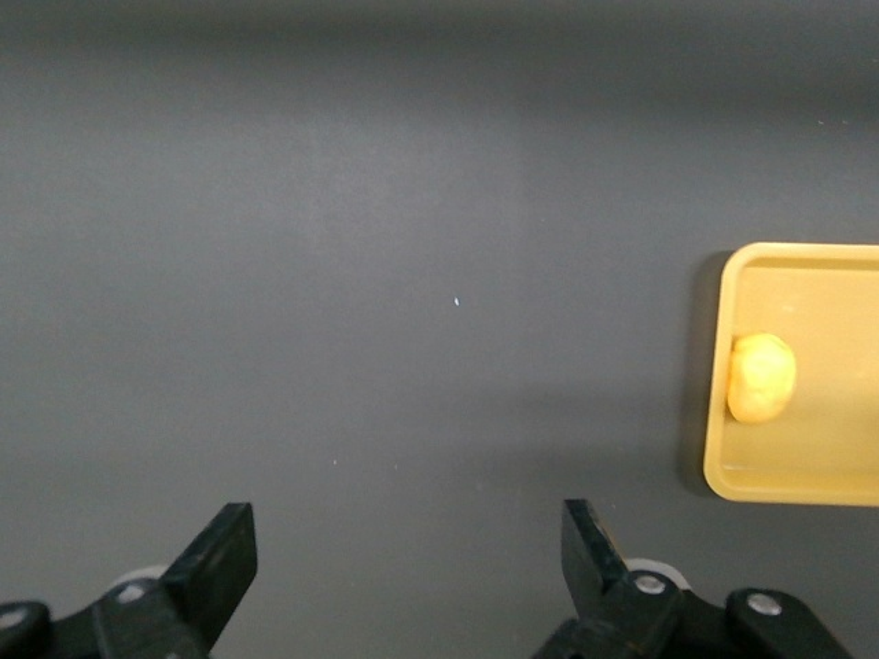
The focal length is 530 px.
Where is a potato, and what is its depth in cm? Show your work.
Location: (761, 360)
Edge pixels: (758, 421), (765, 333)
Size in the image = sqrt((765 - 758)^2 + (421 - 333)^2) = 88 px
Actual size ≈ 8.6 cm
Distance from the camera = focal length * actual size / size in the image = 530 * 8.6 / 88 = 51.8 cm
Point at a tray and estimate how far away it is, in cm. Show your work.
Location: (806, 294)
Edge pixels: (791, 243), (791, 501)
Size in the image = 501 - 243 = 258 px
Actual size ≈ 26.8 cm
Distance from the camera = focal length * actual size / size in the image = 530 * 26.8 / 258 = 55.1 cm
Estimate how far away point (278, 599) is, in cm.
60.9
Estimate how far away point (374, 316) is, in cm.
56.2
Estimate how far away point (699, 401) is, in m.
0.565
